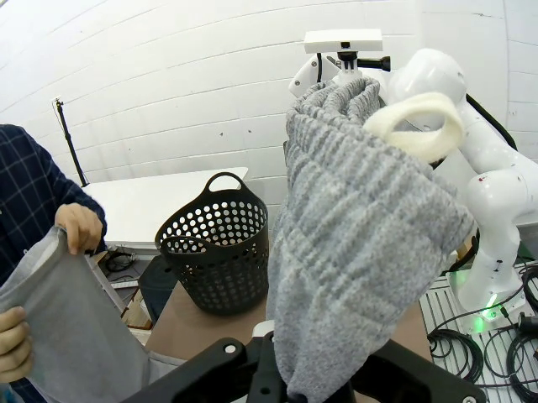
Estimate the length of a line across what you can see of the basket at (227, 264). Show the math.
Real span ≈ 23.3 cm
Edges: (185, 287), (267, 209)
Span in pixels = √((267 - 185)² + (287 - 209)²) = 113 px
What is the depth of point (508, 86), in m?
1.271
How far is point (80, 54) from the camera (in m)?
1.576
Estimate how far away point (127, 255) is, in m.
2.243
